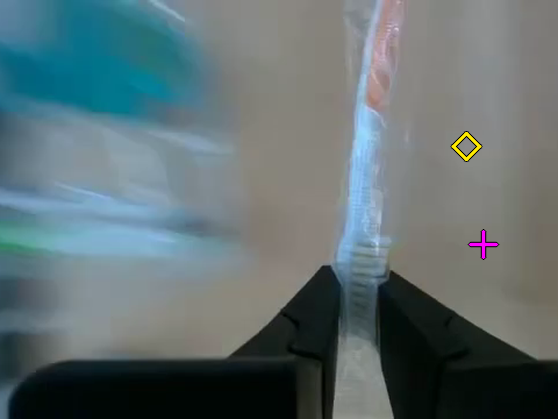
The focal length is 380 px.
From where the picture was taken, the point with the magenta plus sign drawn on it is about 122 mm away.
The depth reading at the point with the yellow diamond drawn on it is 123 mm.
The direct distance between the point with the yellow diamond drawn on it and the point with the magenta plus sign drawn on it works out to 34 mm.
